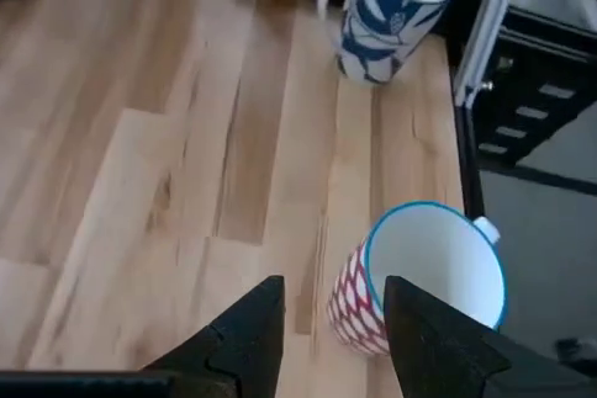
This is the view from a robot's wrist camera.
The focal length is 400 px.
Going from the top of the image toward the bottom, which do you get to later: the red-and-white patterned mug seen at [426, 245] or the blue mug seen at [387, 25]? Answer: the red-and-white patterned mug
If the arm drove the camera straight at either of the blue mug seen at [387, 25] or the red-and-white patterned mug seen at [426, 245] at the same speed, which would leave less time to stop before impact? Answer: the red-and-white patterned mug
